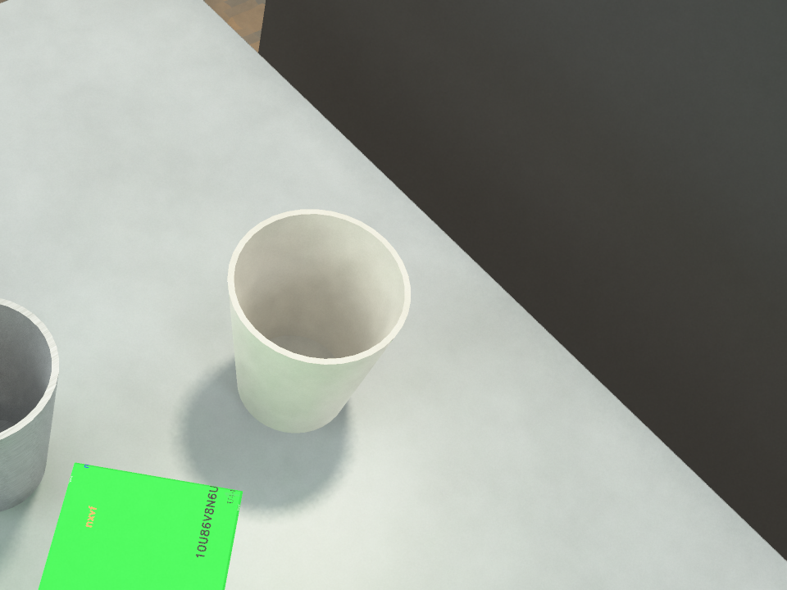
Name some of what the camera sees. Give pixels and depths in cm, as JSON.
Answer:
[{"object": "cup", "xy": [311, 311], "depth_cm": 58.7}]

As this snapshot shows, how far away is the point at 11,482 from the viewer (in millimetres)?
487

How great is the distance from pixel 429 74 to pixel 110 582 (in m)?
0.561

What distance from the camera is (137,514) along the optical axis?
1.184 feet

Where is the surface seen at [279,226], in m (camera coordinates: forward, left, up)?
(0.528, 0.057, 0.034)

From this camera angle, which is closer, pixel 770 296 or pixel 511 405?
pixel 511 405

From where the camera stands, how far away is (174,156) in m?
0.659

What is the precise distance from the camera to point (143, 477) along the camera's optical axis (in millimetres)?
368

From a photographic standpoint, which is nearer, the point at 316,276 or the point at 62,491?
the point at 62,491

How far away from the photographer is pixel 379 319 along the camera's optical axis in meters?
0.546

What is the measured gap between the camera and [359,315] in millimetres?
568

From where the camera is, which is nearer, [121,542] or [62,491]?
[121,542]

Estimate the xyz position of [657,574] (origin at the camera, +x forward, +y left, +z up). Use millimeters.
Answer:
(575, -143, -152)

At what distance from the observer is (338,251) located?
1.801 feet

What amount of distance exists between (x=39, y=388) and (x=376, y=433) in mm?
183

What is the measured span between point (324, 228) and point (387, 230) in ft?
0.424

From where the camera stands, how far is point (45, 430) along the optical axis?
1.559 ft

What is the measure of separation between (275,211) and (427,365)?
0.136m
